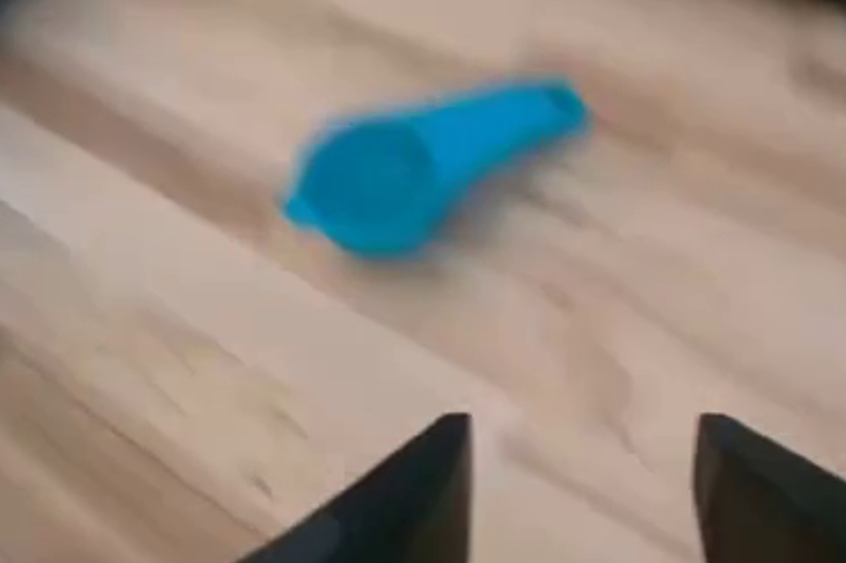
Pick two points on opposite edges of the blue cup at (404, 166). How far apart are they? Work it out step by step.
Actual span: about 11.0 cm
Edge pixels: (318, 229), (519, 83)
Span in the image = sqrt((519 - 318)^2 + (229 - 83)^2) = 248 px
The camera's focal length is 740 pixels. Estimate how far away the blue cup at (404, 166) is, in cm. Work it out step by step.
Depth = focal length * actual span / span in the image = 740 * 11.0 / 248 = 32.8 cm
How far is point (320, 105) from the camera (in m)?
0.37
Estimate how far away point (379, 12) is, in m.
0.38
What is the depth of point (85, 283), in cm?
35.3
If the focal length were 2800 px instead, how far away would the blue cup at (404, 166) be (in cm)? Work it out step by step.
Depth = focal length * actual span / span in the image = 2800 * 11.0 / 248 = 124.2 cm
